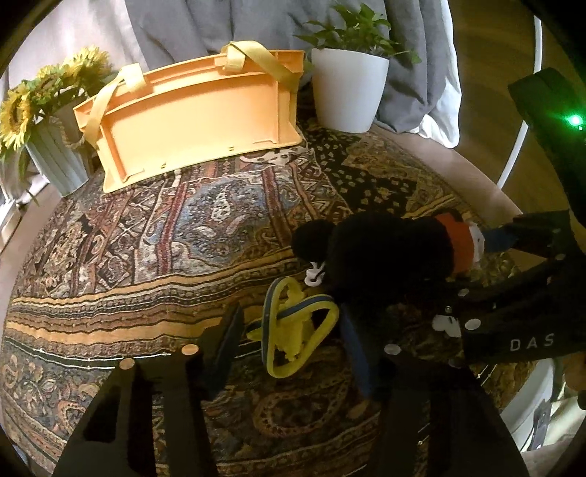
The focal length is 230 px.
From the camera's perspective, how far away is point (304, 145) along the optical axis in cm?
29.7

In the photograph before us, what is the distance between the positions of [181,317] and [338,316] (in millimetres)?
102

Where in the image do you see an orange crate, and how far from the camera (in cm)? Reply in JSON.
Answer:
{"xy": [198, 114], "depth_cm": 21.8}

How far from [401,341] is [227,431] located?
4.74 inches

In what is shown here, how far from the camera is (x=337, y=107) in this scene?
326 millimetres

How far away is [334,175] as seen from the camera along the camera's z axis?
251mm

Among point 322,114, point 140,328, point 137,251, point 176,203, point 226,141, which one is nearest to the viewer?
point 140,328

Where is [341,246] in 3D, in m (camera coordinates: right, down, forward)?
(0.029, -0.002, 0.123)

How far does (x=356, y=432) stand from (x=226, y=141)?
31.8cm

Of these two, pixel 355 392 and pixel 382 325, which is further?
pixel 382 325

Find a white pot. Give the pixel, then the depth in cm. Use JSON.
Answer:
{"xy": [348, 88], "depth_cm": 29.1}

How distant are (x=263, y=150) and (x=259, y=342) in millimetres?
249

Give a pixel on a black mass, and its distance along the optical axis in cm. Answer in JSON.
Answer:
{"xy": [385, 250], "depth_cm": 11.5}

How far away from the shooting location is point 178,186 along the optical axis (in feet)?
0.777

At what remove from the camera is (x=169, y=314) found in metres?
0.136

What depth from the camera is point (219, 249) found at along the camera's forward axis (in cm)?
17.5

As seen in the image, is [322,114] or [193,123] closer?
[193,123]

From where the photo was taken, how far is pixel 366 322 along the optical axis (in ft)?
0.304

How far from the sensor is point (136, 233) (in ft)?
0.615

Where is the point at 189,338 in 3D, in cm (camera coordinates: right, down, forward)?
(-6.5, 5.7, 12.6)
